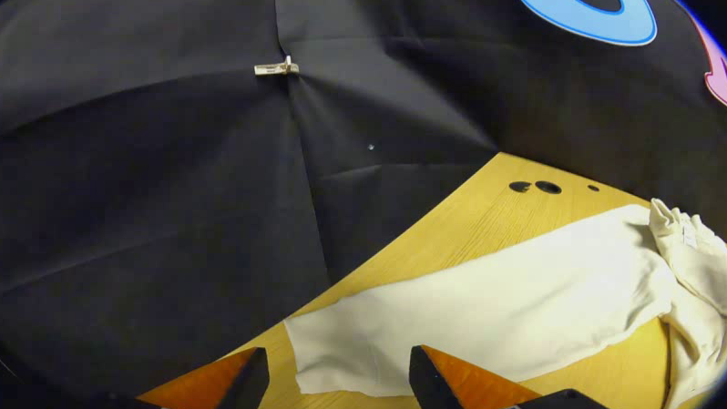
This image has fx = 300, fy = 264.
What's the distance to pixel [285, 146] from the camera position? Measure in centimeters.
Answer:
Roughly 61.2 centimeters from the viewpoint.
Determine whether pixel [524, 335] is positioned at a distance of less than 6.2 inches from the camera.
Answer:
No
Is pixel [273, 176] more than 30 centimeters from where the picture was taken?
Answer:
Yes
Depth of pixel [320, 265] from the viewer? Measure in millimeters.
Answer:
I'd estimate 786 millimeters.
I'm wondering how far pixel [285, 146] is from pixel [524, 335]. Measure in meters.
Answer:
0.583 meters or so.
